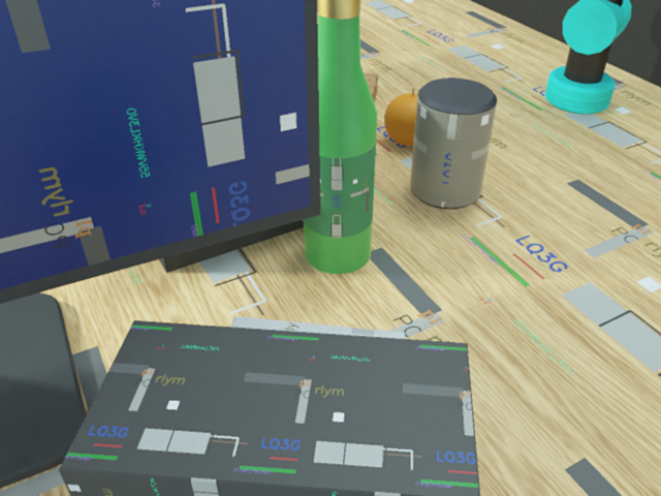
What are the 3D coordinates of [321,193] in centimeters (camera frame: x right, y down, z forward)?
(-0.7, -4.3, 49.8)

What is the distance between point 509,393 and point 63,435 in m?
0.299

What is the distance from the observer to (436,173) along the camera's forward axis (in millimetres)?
597

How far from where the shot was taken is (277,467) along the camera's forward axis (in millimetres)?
264

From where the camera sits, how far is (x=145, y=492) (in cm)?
27.0

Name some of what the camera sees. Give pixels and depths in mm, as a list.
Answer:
- bottle (343, 146): 469 mm
- can (451, 142): 572 mm

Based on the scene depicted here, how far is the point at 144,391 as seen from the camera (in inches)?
11.68

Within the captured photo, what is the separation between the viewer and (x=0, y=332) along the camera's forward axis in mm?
481

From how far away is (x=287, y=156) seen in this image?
17.44 inches

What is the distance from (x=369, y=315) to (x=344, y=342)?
18.8 centimetres

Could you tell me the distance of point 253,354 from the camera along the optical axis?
313mm

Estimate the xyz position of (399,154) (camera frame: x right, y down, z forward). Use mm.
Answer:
(78, -106, 708)

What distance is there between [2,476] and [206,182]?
216 millimetres

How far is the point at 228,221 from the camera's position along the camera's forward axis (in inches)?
17.82
